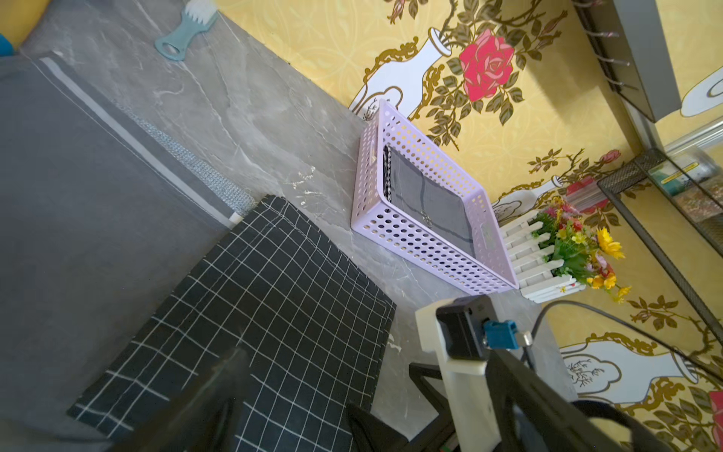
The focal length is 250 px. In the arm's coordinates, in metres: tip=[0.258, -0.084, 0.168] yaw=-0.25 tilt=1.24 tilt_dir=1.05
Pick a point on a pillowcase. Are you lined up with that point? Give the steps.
Pillowcase: at (273, 292)
Where the gripper would land if it went straight down: (234, 401)
Gap right in the image ≈ 0.010 m
Gap up in the image ≈ 0.082 m
Image right, in the arm's axes = (cos(yaw), sin(yaw)) = (cos(-0.25), sin(-0.25)) = (0.969, -0.247)
Image up, in the arm's axes = (-sin(yaw), cos(yaw)) = (0.247, 0.969)
Move = gap right × image right + gap up × image up = 0.010 × (0.969, -0.247) + 0.082 × (0.247, 0.969) = (0.030, 0.077) m
Target = tip + move = (0.258, -0.084) + (0.030, 0.077) = (0.288, -0.007) m
Distance to move = √(0.030² + 0.077²) = 0.083 m
Lined up (within 0.02 m)? 0.083 ≥ 0.02, so no
